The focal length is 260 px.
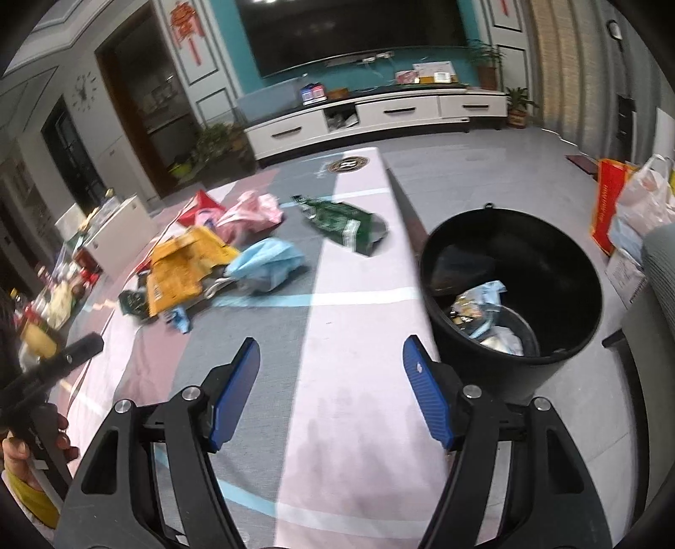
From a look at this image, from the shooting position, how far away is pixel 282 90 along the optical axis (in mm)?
1511

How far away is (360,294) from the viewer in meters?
0.26

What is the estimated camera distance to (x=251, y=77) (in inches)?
62.15

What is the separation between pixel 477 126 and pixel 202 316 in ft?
7.41

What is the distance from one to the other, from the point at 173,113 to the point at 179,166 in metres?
1.05

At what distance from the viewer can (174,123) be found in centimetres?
268.0

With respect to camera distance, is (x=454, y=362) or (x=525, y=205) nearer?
(x=454, y=362)

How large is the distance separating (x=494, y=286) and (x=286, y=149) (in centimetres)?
182.6

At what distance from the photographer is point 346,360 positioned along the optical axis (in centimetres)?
21.6

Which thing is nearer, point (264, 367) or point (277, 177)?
point (264, 367)

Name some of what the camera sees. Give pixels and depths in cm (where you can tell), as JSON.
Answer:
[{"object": "yellow wrapper", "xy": [182, 266], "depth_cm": 28.1}, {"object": "black bin", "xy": [511, 292], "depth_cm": 33.5}, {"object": "table", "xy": [359, 401], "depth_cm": 18.7}, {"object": "grey chair", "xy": [658, 338]}]

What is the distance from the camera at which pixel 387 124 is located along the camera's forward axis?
63.72 inches

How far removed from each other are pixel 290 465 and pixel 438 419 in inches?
5.89

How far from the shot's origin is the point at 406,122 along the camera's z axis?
1.59 metres

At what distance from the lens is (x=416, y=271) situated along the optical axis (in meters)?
0.27

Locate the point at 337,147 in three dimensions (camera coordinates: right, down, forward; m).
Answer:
(0.026, -0.951, 1.791)

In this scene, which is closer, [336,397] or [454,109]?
[336,397]

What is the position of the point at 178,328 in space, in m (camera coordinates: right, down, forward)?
(-0.205, 0.071, 0.294)
